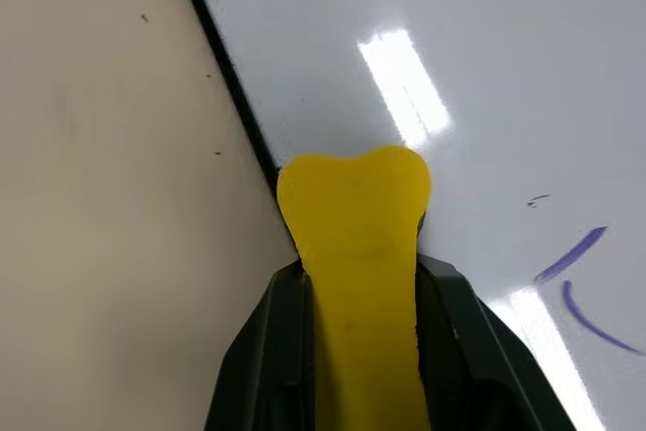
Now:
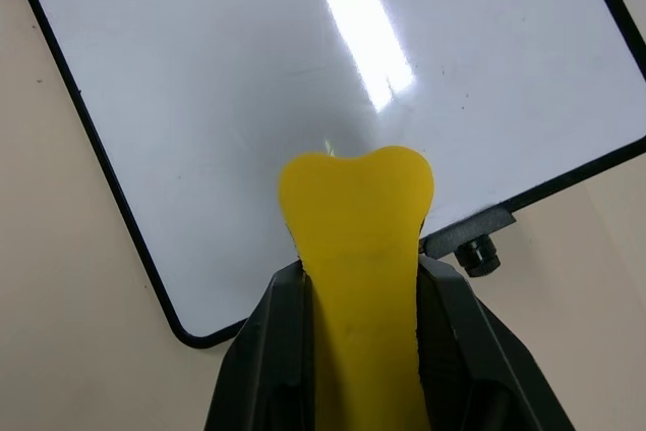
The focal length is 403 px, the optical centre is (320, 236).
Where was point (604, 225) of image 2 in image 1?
out of view
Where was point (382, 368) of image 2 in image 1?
moved
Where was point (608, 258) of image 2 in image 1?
out of view
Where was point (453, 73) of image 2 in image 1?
out of view
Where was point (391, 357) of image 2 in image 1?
moved
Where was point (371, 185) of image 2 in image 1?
moved
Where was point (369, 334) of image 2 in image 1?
moved
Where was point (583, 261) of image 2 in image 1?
out of view
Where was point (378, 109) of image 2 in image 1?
out of view
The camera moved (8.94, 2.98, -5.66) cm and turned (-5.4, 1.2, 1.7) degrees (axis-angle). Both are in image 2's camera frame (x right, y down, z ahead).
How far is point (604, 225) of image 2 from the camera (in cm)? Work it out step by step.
Same point in image 1: out of view, so can't triangulate
Depth ~ 14.1 cm
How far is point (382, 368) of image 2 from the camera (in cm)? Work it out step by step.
Same point in image 1: it moved, so can't triangulate
Depth ~ 8.1 cm
